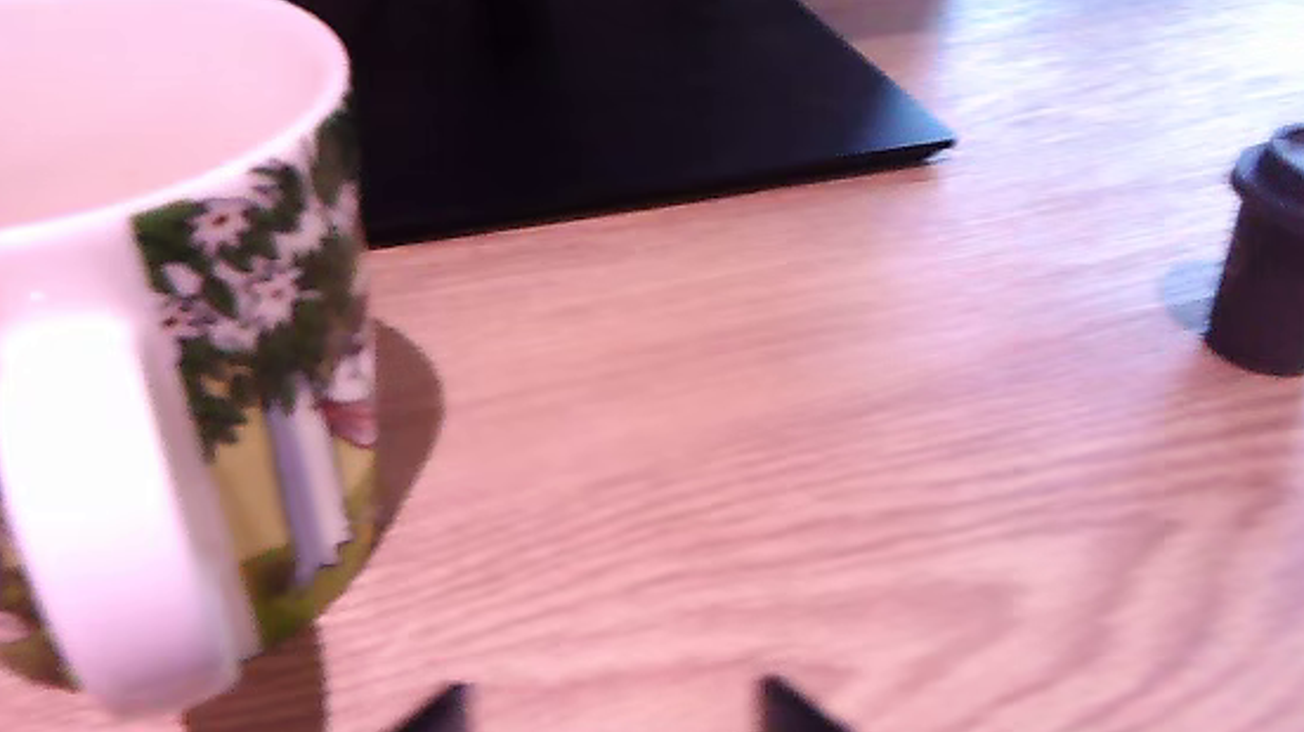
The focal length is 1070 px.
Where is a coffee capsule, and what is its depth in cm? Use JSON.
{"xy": [1267, 253], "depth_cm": 20.4}
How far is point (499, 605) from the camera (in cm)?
17.7
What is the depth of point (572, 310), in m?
0.243
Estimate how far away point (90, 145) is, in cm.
18.0
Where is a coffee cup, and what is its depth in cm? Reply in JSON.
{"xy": [90, 303], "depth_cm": 11.5}
